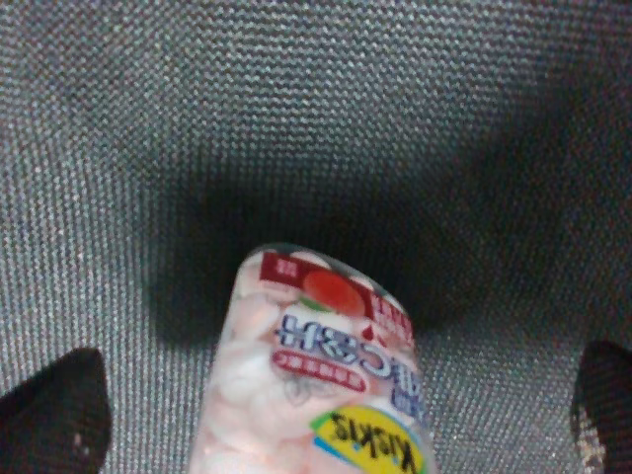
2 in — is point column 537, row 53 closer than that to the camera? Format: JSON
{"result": false}
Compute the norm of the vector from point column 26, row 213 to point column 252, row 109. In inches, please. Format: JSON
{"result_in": 2.3}
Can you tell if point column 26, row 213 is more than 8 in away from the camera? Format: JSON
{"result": false}
